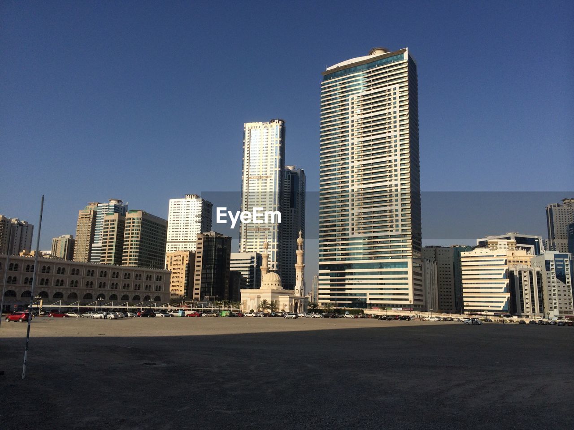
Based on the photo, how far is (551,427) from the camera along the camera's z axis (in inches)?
499

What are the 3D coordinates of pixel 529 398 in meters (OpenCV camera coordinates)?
(9.00, 6.82, 16.31)

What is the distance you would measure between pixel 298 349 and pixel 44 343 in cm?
1715

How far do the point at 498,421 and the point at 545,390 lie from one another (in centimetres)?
619

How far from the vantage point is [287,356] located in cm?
2664

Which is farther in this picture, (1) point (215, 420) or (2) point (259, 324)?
(2) point (259, 324)

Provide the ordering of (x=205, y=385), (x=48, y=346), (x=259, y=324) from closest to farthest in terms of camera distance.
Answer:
(x=205, y=385) < (x=48, y=346) < (x=259, y=324)

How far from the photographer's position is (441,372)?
21703 millimetres

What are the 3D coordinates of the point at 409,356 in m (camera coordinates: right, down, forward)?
(7.90, 9.11, 28.31)

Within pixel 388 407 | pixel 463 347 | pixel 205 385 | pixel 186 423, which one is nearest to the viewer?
pixel 186 423

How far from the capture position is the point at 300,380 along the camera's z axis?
18953mm

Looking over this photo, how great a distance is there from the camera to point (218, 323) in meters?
67.8

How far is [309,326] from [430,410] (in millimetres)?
53125

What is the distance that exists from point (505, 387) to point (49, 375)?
18.9 m

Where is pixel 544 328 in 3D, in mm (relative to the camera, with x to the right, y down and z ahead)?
(46012, 20418, 78625)

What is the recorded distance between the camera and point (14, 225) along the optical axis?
23516 mm

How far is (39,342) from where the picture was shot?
97.5 feet

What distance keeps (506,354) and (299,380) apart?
18950 mm

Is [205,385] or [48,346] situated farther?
[48,346]

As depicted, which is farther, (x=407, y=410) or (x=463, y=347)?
(x=463, y=347)

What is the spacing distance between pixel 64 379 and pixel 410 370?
1584 cm

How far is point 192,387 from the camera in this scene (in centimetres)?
1688

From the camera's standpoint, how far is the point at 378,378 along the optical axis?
1980cm
